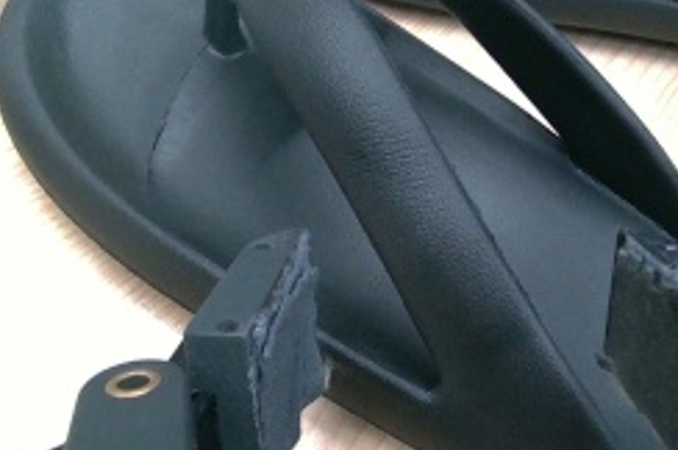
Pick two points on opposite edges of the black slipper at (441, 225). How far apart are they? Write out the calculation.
Real size ≈ 11.7 cm
Endpoints: (334, 398), (559, 38)
Apparent size = √((559 - 334)² + (398 - 38)²) = 425 px
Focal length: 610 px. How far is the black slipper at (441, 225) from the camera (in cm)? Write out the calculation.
Distance = focal length · real size / apparent size = 610 · 11.7 / 425 = 16.8 cm
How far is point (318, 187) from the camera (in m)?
0.160
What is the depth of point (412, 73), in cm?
18.8
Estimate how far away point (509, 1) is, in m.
0.164
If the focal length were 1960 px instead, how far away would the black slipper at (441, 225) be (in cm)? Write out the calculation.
Distance = focal length · real size / apparent size = 1960 · 11.7 / 425 = 54.0 cm
